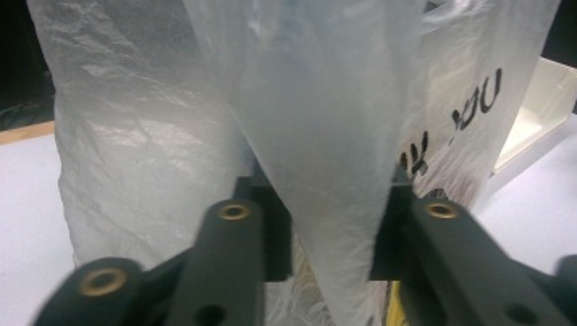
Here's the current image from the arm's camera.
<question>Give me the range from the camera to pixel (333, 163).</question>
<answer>roughly 8.2 centimetres</answer>
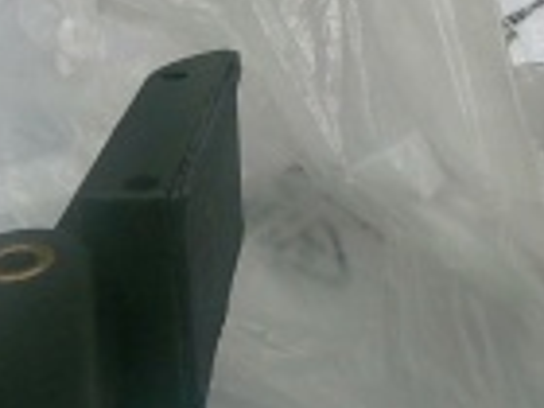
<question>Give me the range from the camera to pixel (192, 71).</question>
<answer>roughly 10.4 centimetres</answer>
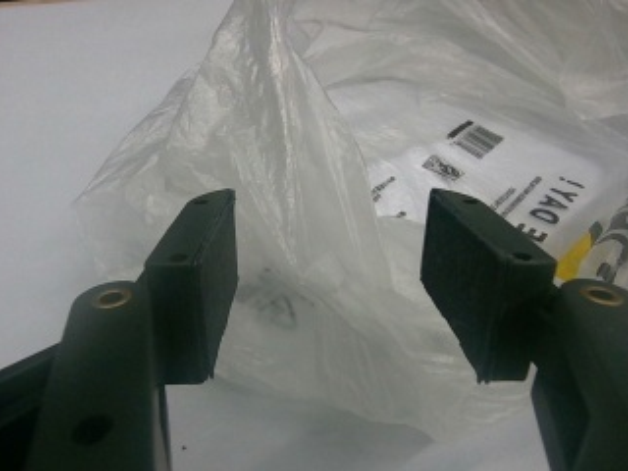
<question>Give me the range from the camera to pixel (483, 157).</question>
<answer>roughly 26.9 centimetres</answer>
